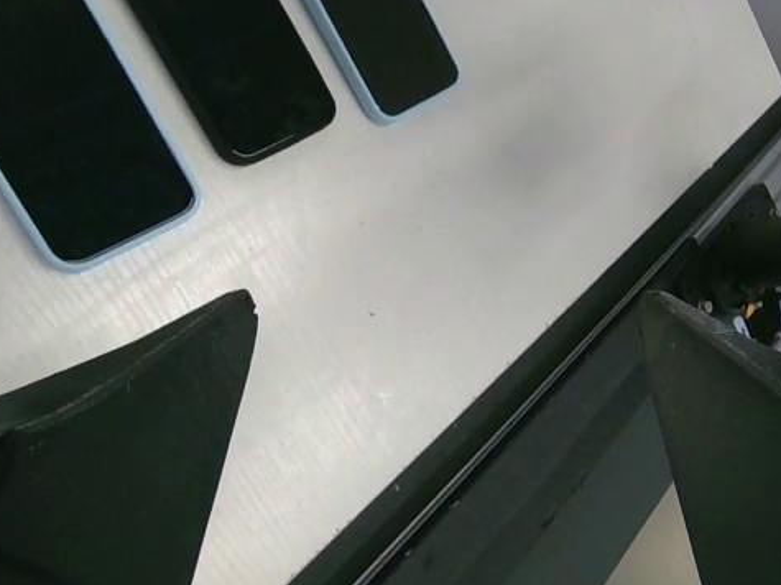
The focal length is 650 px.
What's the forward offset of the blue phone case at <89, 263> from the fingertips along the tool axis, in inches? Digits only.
3.8
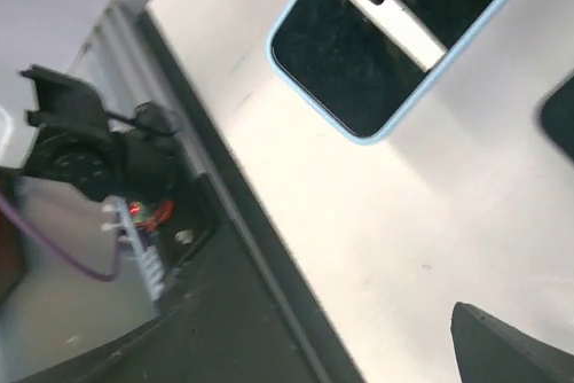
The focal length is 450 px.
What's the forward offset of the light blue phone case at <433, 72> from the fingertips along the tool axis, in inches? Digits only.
4.3
